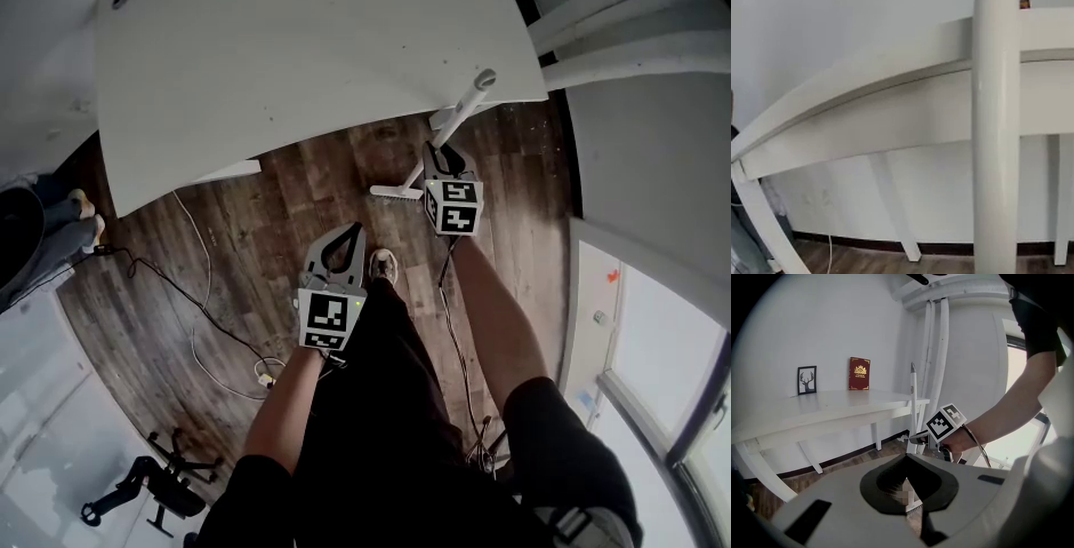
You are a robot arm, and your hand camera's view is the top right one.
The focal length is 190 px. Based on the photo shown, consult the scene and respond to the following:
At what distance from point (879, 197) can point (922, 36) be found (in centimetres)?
94.1

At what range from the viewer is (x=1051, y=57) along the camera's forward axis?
89mm

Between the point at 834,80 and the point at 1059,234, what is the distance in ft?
2.590

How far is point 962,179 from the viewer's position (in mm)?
731

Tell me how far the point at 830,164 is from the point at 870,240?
0.476 meters

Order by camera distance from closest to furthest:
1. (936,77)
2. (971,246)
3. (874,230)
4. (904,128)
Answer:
1. (936,77)
2. (904,128)
3. (971,246)
4. (874,230)

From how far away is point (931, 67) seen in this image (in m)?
0.120

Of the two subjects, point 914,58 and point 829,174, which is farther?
point 829,174

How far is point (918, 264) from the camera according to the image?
87.9cm

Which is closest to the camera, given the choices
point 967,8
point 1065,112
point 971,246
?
point 1065,112

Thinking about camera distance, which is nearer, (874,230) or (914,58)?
(914,58)

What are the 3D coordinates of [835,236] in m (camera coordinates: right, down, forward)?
(-0.489, 0.624, 1.303)

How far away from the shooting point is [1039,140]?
0.556 meters

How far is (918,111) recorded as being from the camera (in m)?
0.148

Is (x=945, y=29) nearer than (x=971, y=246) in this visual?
Yes

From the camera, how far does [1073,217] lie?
1.638 ft

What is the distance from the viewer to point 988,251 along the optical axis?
0.074 metres

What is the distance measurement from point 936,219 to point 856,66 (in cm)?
82.2

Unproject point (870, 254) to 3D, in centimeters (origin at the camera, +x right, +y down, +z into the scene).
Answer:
(-23.6, 66.7, 110.5)

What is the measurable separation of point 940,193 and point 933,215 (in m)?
0.128

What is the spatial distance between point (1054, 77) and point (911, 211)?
89.0cm

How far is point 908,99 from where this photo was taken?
0.490 feet

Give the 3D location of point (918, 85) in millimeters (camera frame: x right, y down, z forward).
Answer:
(10, -36, 143)
